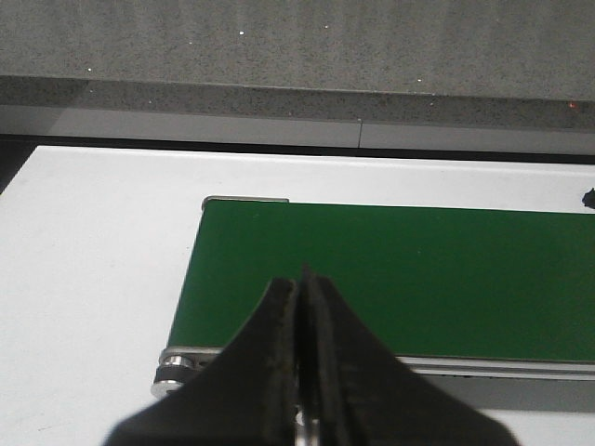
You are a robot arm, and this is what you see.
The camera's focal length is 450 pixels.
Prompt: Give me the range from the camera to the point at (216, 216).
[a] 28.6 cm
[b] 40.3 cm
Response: [b] 40.3 cm

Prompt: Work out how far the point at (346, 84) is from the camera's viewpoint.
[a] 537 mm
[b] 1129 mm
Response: [a] 537 mm

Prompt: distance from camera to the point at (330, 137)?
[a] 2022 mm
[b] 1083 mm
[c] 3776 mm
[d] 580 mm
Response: [d] 580 mm

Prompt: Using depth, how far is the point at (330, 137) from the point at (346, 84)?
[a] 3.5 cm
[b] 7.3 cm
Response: [b] 7.3 cm

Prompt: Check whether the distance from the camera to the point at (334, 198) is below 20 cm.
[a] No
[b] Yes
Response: [a] No

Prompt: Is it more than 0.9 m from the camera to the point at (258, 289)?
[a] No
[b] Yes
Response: [a] No

